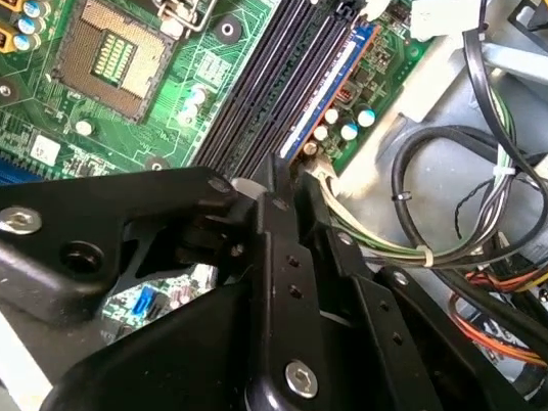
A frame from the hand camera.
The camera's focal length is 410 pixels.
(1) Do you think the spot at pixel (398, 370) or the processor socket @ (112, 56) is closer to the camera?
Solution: the spot at pixel (398, 370)
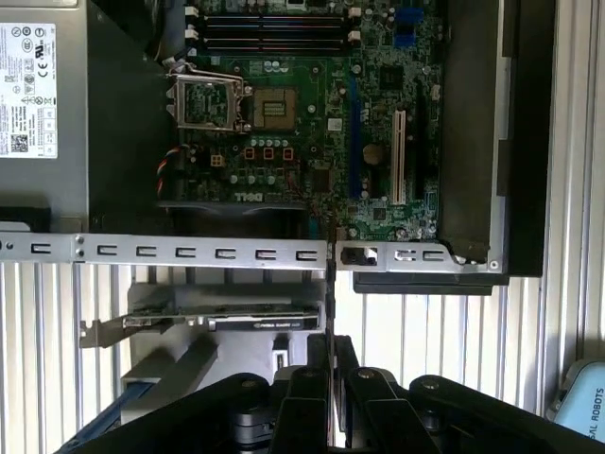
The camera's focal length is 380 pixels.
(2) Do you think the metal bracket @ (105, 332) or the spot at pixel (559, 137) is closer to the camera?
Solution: the metal bracket @ (105, 332)
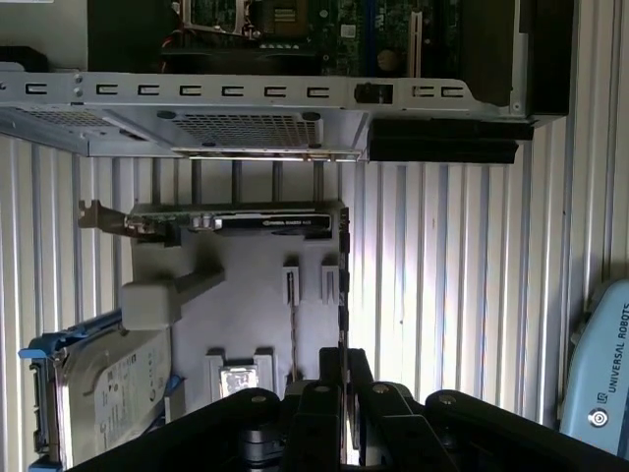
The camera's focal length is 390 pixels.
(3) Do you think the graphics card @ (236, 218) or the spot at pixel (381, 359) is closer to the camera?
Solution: the graphics card @ (236, 218)
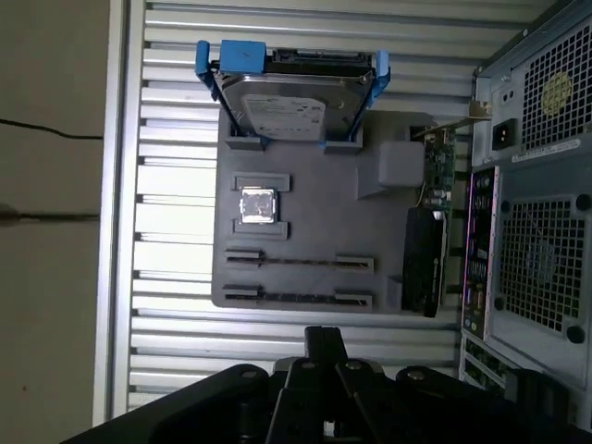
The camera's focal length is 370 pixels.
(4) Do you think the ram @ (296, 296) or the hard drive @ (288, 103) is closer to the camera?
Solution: the hard drive
